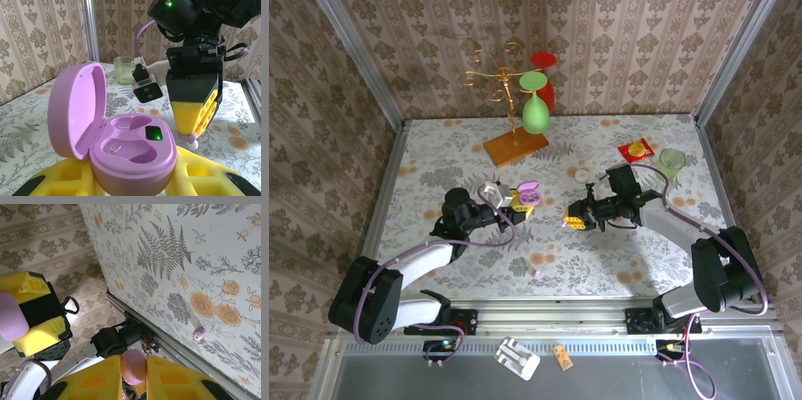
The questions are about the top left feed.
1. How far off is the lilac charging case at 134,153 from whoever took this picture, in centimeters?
approx. 7.0 centimeters
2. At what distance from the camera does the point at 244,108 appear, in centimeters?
approx. 47.1 centimeters
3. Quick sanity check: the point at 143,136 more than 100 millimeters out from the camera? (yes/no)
no
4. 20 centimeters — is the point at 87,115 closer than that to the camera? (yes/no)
yes
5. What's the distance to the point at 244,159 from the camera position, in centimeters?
approx. 31.9 centimeters
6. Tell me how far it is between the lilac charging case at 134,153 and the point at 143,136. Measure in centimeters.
approx. 1.2 centimeters
